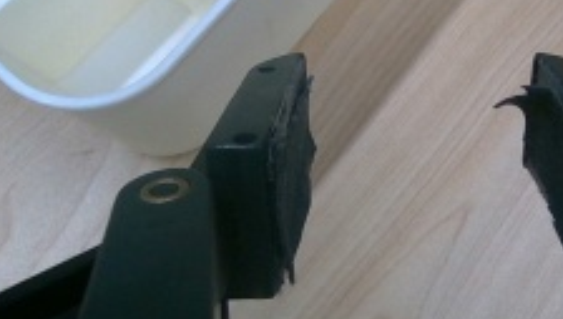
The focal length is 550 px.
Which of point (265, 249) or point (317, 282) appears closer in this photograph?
point (265, 249)

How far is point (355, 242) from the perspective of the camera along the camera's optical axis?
19.7 cm

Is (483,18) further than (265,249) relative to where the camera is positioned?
Yes

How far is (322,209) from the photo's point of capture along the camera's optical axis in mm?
200

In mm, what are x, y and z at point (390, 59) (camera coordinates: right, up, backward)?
(44, 40, -211)

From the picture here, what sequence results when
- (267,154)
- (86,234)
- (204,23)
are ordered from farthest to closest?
(86,234), (204,23), (267,154)

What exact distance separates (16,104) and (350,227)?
13.3cm

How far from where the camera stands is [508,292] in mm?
187

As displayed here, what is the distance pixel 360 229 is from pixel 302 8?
8.1 cm

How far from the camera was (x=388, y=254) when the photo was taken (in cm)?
19.4

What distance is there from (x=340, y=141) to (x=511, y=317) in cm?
8.7

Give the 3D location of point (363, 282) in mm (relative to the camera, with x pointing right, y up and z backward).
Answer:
(29, -43, -193)

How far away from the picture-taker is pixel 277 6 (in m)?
0.167

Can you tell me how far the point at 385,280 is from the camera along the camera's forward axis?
0.193 m

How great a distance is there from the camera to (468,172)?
198mm

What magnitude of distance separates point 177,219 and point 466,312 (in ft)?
0.480

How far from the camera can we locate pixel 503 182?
196 millimetres

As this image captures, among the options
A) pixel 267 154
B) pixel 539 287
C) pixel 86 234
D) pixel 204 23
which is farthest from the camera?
pixel 86 234

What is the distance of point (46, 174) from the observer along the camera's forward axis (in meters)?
0.214

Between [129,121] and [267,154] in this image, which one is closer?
[267,154]

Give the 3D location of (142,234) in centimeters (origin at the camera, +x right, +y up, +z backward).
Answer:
(-1.6, -0.9, -7.0)

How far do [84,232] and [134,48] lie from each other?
2.73 inches

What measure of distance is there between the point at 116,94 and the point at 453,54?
134 millimetres
